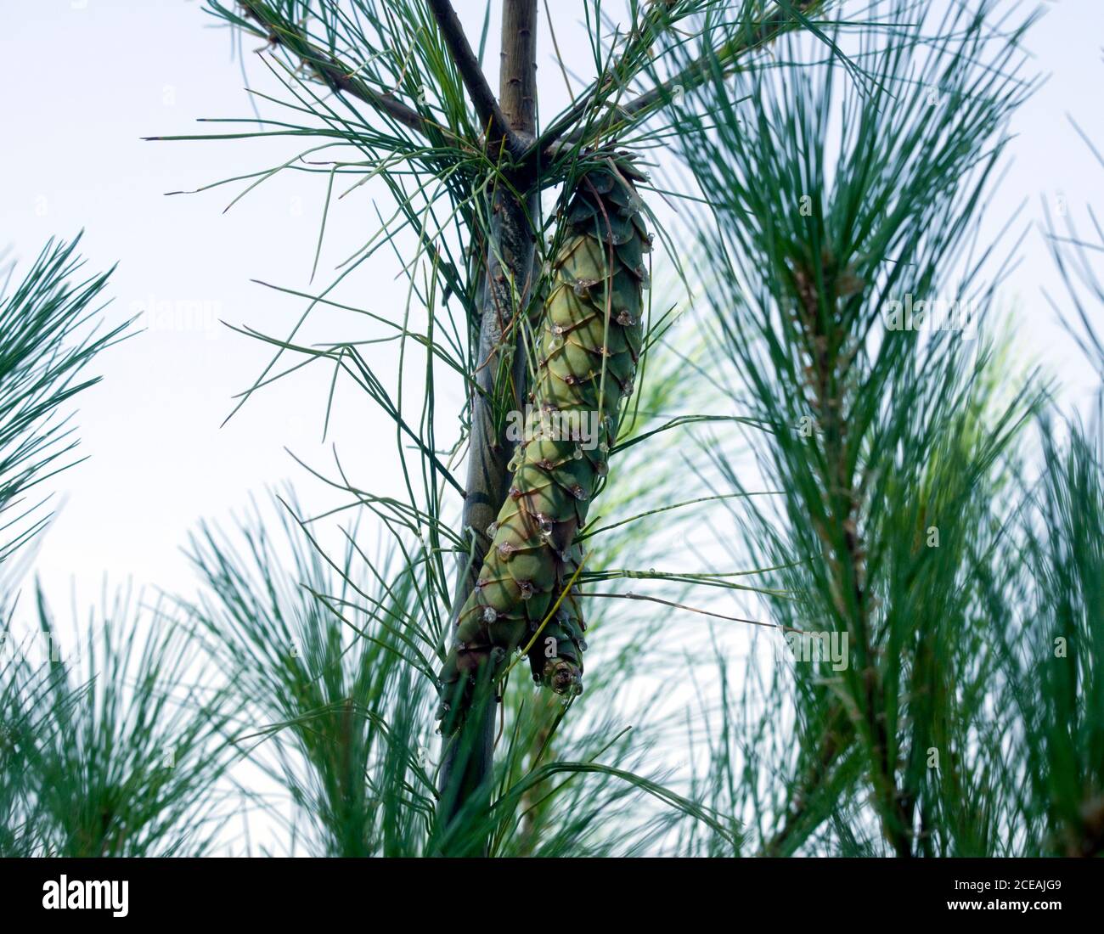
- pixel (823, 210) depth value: 0.351 m.
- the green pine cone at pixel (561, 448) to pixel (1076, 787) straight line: 0.154 m.
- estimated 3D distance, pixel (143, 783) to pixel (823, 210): 0.229 m.
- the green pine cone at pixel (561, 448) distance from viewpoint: 0.421 m.
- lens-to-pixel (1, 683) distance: 0.438 m.
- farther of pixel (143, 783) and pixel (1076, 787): Pixel (143, 783).
